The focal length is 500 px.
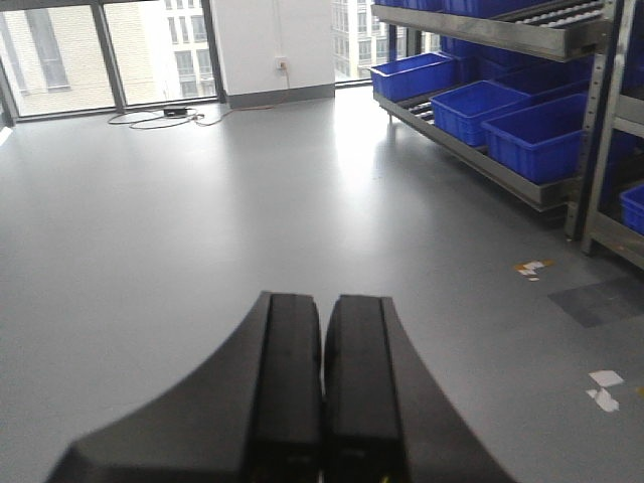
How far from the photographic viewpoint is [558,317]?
1463 mm

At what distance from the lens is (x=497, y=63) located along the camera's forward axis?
8.677ft

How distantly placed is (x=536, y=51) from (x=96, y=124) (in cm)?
332.6

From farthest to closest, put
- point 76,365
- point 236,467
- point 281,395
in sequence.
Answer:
point 76,365
point 281,395
point 236,467

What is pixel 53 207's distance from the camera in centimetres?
249.2

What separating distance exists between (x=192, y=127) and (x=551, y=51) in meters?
2.606

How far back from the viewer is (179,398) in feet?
0.273

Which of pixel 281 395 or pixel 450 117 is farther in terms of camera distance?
pixel 450 117

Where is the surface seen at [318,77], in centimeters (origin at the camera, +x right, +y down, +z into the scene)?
(6.9, -115.0, 404.9)

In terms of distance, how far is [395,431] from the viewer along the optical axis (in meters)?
0.079

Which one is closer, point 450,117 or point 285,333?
point 285,333

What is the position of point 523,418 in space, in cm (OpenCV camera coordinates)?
(49.4, 46.1, 115.7)

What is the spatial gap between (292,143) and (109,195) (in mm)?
1132

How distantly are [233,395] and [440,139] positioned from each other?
246.7 cm

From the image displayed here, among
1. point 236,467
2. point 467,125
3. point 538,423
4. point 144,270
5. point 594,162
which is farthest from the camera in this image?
point 467,125

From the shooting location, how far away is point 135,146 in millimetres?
3322

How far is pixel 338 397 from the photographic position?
8.8 centimetres

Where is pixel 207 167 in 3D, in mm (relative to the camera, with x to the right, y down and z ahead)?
(-583, -295, 2840)

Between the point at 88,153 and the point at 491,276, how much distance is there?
2.673m

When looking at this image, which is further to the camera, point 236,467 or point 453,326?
point 453,326

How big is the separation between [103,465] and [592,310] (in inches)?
65.97

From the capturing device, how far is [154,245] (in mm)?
2059

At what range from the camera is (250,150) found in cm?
306.5
